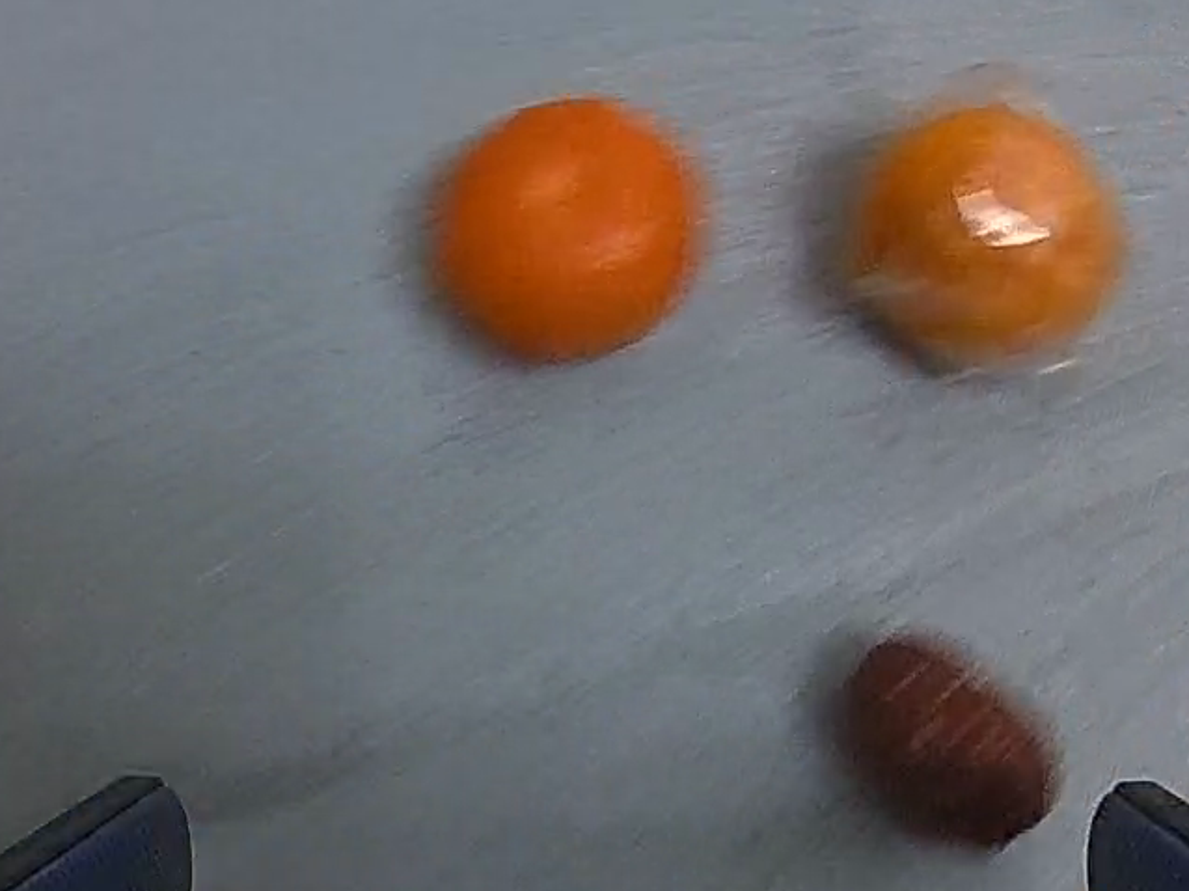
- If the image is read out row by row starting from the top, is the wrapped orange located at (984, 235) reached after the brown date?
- no
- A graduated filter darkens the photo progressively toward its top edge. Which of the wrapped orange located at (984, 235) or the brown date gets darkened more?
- the wrapped orange
